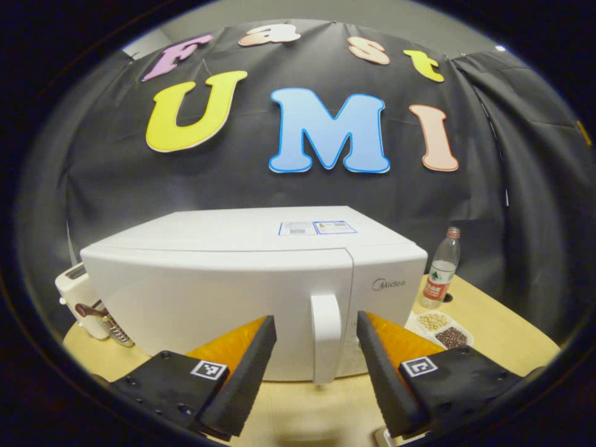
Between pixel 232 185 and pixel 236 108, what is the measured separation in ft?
0.860

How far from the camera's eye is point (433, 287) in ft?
1.179

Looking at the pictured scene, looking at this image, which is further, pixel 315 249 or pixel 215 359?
pixel 315 249

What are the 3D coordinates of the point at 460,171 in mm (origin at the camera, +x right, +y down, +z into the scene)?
(565, -213, 499)

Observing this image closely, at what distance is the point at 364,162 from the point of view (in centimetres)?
49.7

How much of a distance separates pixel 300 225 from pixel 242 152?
346 mm

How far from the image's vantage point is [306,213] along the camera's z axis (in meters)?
0.332

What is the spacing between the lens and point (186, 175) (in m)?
0.466

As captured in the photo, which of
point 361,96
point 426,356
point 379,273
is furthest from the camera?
point 361,96

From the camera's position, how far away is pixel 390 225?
0.525 m

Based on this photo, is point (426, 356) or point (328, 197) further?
point (328, 197)

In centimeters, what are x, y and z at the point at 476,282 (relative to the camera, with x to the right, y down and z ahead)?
(71.4, 26.8, 52.1)

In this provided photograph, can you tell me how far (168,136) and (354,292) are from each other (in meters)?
0.628

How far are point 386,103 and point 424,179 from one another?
310 millimetres

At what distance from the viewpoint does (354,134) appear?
487 mm

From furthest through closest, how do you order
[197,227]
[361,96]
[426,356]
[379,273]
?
1. [361,96]
2. [197,227]
3. [379,273]
4. [426,356]

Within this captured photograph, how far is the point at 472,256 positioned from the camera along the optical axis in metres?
0.517

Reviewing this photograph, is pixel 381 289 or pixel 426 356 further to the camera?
pixel 381 289

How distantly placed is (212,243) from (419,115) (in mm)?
734

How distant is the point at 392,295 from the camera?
15.7 centimetres

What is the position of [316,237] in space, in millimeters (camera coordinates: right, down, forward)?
(19, 16, 201)

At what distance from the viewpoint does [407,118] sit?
19.27 inches

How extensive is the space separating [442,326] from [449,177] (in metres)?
0.519
